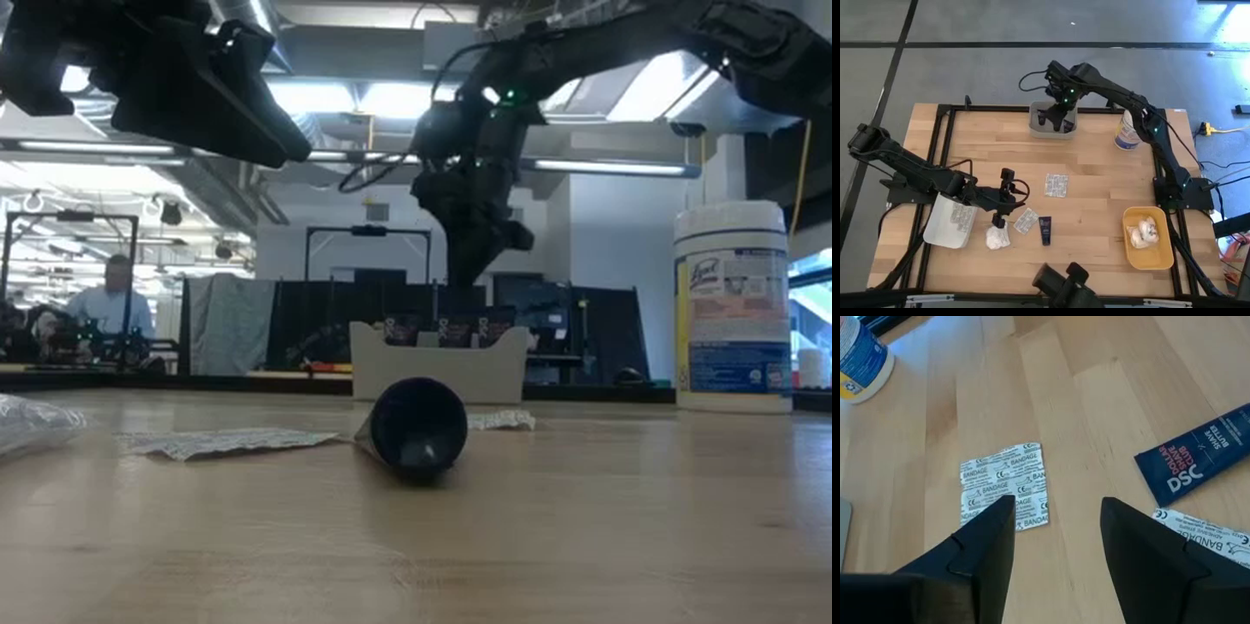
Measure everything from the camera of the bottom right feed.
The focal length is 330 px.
Projected onto the approach axis, the distance from the fingertips to the packet at x=1003, y=486 comes to eighteen centimetres.
Along the gripper's pointing direction, the tube at x=1218, y=456 lies ahead of the fingertips by eleven centimetres.
To center on the packet at x=1003, y=486, the arm must translate left.
